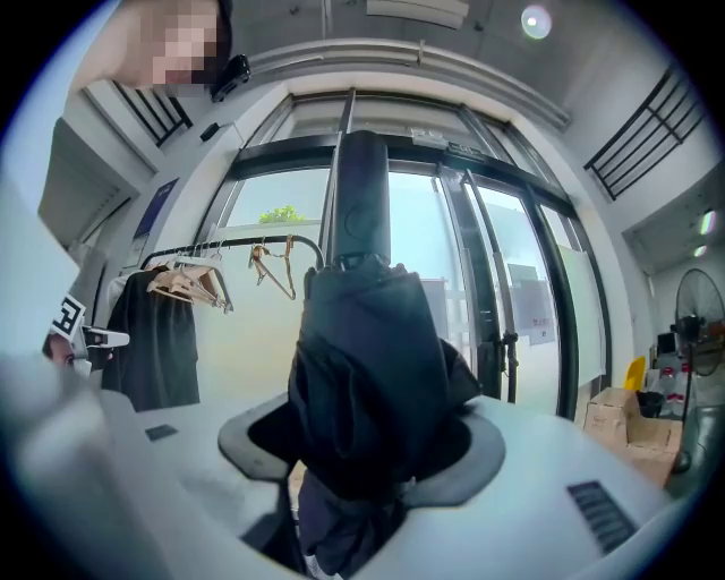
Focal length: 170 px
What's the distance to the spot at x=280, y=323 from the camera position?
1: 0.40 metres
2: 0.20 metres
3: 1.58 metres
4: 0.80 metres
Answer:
4
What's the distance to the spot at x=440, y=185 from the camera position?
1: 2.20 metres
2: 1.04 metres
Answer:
2
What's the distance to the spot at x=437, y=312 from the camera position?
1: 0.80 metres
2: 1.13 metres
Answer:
1
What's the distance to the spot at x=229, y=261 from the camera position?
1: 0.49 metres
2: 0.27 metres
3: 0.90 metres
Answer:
3
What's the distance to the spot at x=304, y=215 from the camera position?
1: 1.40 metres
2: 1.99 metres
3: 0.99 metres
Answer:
3
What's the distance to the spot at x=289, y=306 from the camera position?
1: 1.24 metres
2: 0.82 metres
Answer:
2
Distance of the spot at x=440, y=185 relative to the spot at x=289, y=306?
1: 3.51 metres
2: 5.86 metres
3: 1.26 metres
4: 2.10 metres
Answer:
3
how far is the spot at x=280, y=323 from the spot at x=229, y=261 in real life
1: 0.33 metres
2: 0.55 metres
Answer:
2
